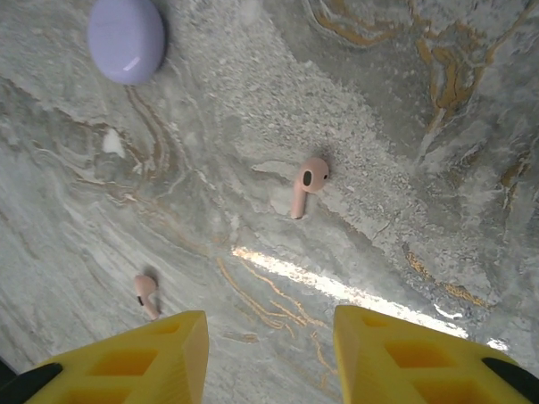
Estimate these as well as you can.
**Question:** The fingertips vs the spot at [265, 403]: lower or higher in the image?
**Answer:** higher

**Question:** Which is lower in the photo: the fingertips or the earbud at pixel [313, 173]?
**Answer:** the fingertips

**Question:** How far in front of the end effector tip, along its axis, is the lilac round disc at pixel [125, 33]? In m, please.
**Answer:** 0.127 m

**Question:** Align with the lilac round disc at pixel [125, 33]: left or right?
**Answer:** left

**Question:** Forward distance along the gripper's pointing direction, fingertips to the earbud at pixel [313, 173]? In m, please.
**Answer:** 0.067 m

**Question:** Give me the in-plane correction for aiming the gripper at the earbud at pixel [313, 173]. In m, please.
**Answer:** right by 0.019 m / up by 0.016 m

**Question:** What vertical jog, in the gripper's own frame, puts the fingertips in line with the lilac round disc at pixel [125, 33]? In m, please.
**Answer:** up by 0.070 m

